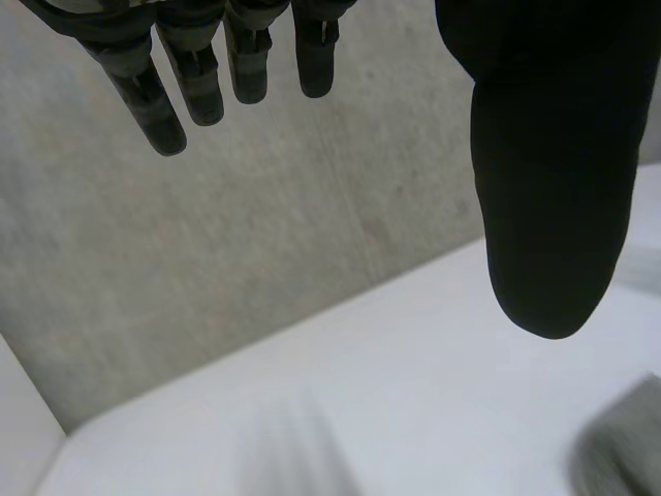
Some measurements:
From the lens, the point at (575,453) is about 0.298 m away.
In camera coordinates, the point at (358,338) has a depth of 0.589 m.
The camera sees the point at (249,260) at a depth of 0.681 m.
